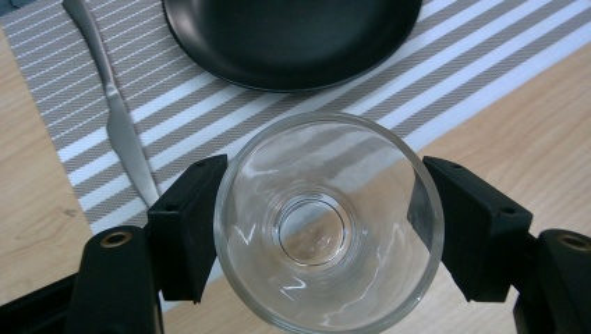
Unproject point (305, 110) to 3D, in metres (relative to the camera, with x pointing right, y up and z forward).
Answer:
(0.008, 0.045, 0.241)

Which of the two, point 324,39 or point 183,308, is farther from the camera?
point 324,39

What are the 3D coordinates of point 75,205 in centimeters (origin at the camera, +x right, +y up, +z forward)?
(-16.5, -2.8, 22.5)

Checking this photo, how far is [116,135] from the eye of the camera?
236 mm

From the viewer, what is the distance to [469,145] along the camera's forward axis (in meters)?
0.232

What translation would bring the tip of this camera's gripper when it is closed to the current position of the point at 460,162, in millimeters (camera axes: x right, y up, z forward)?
(115, 11, 115)

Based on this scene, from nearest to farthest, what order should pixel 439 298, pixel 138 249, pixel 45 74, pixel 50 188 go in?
1. pixel 138 249
2. pixel 439 298
3. pixel 50 188
4. pixel 45 74

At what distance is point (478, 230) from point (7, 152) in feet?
1.044

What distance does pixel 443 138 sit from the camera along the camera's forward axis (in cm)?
23.4

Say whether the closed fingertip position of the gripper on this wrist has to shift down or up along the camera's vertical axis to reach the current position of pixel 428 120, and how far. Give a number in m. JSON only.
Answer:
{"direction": "up", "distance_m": 0.044}

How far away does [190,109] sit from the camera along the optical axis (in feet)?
0.798

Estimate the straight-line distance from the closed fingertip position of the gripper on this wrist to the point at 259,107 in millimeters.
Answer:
146

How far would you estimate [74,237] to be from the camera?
0.718ft

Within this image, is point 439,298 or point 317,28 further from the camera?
point 317,28

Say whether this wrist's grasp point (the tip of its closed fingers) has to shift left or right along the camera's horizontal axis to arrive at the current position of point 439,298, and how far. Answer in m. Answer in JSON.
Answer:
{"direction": "right", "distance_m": 0.088}

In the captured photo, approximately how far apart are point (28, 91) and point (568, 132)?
0.436 m

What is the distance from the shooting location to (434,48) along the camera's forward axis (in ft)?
0.834

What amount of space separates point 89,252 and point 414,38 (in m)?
0.274

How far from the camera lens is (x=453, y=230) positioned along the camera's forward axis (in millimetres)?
84

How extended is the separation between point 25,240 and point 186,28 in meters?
0.199

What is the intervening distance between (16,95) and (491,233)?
0.340 metres

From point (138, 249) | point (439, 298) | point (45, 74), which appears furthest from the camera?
point (45, 74)

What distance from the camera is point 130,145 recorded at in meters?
0.233

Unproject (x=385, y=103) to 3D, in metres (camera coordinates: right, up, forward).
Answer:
(0.072, 0.051, 0.242)

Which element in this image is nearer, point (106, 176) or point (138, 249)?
point (138, 249)

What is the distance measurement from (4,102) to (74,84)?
0.057 m

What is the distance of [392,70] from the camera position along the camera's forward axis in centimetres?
24.9
